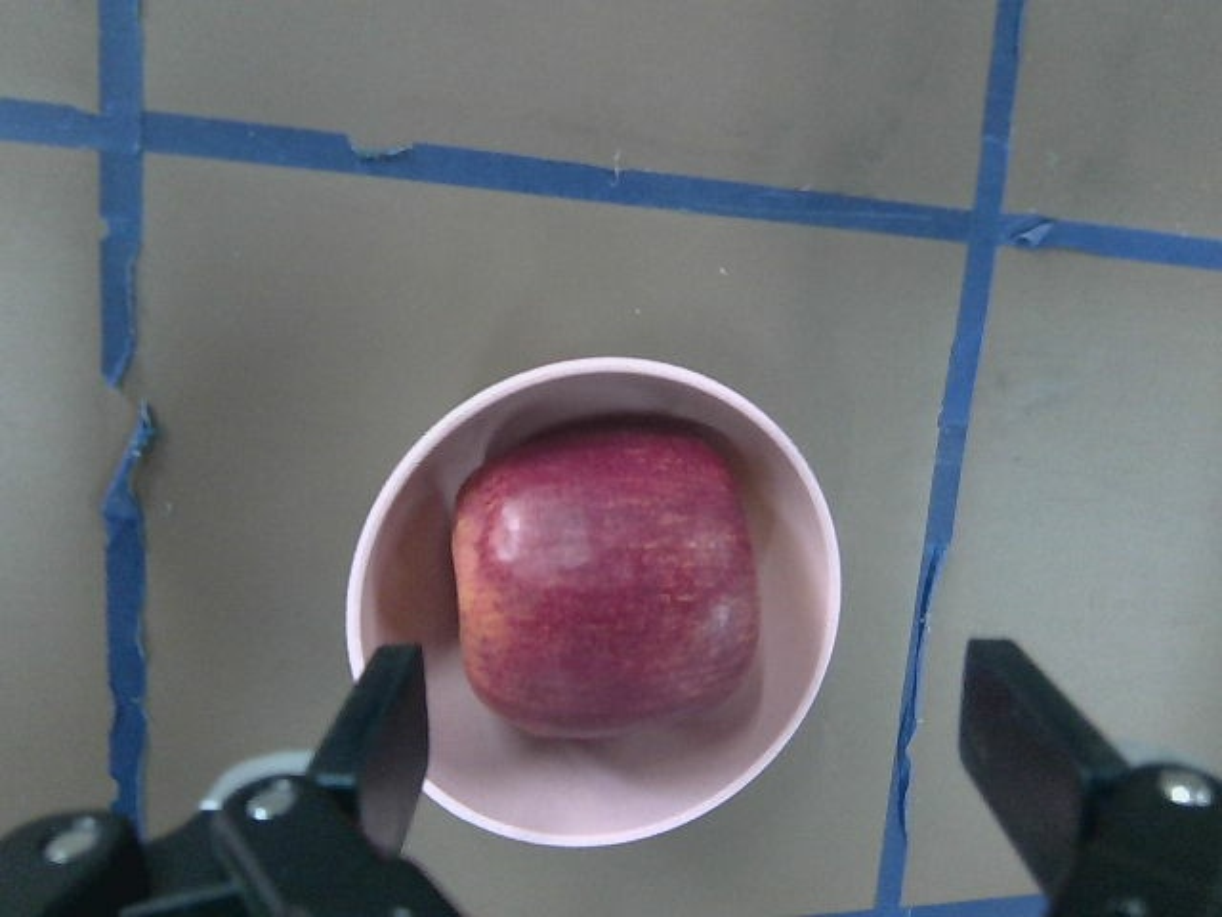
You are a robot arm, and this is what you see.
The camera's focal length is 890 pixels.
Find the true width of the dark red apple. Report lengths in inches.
2.8 inches
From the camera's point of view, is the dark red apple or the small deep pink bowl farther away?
the small deep pink bowl
